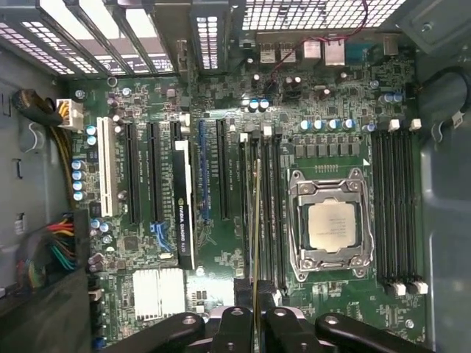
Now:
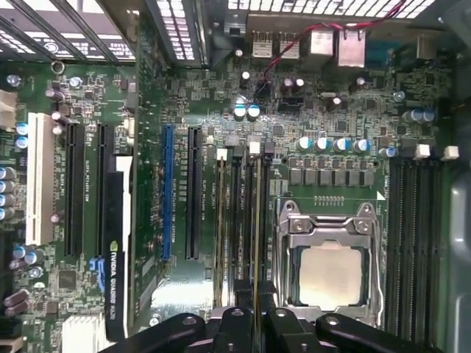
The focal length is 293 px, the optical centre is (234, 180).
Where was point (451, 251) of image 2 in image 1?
[423, 200]
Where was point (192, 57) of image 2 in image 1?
[216, 67]
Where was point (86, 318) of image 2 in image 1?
[148, 270]
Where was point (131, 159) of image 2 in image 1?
[187, 142]
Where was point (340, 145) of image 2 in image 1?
[331, 125]
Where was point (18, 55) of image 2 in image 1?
[84, 75]
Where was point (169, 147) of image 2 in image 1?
[202, 136]
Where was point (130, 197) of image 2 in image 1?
[190, 167]
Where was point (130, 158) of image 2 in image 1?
[186, 141]
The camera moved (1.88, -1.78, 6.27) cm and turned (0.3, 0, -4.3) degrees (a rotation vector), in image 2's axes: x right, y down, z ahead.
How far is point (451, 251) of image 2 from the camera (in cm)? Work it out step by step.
Match in image 1: (423, 200)
Lens distortion: small
Without the rotation = (423, 200) rotated by (-0.3, 0, 4.3) degrees = (421, 216)
Disparity in y = 216 - 251 = -35 px
Pixels from centre = 216 - 180 = 36 px
Depth = (focal length * move down - pixels from centre * move ahead) / disparity = (293 * (-1.78) - 36 * 6.27) / (-35) = (-521.54 - 225.72) / (-35) = -747.26 / (-35) = 21.4 cm
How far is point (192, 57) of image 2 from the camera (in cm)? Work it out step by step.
Match in image 1: (216, 67)
Lens distortion: small
Without the rotation = (216, 67) rotated by (-0.3, 0, 4.3) degrees = (224, 68)
Disparity in x = 224 - 192 = 32 px
Pixels from centre = 224 - 234 = -10 px
Depth = (focal length * move right - pixels from centre * move ahead) / disparity = (293 * 1.88 - (-10) * 6.27) / 32 = (550.84 - (-62.7)) / 32 = 613.54 / 32 = 19.2 cm
